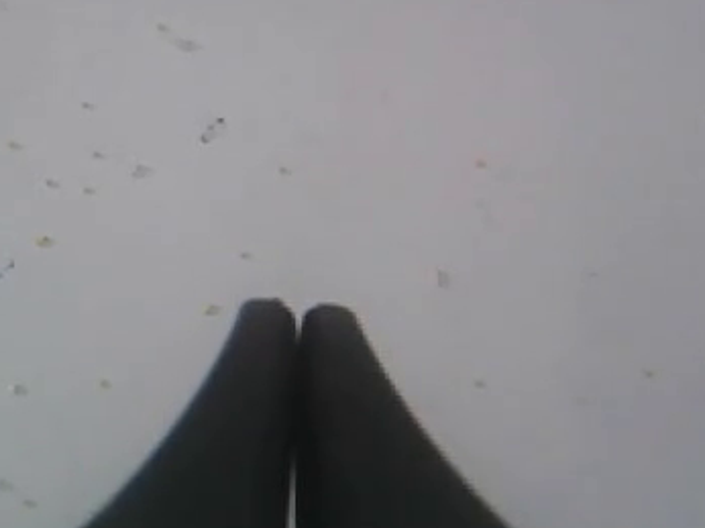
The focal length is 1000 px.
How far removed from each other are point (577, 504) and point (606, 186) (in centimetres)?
7.8

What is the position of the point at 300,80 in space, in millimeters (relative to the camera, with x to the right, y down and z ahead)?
(-13, -45, 244)

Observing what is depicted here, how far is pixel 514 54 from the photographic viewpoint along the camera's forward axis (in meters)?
0.250

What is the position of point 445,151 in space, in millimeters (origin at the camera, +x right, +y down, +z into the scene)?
(23, -28, 248)

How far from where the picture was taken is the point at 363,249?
0.247m

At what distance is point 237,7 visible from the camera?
0.241 meters

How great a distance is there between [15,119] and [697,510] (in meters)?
0.191

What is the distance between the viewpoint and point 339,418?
9.7 centimetres

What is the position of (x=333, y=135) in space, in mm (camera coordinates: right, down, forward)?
(-5, -32, 245)

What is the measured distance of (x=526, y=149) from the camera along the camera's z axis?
0.251 m

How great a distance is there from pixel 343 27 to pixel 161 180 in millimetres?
59

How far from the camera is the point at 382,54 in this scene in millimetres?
246

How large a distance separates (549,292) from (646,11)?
7.5 centimetres

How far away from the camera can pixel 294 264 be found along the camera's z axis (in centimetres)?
24.5

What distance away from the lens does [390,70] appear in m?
0.246

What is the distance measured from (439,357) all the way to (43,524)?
10.1cm

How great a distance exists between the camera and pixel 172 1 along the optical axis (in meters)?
0.240

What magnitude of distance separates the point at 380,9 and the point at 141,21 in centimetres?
5.9
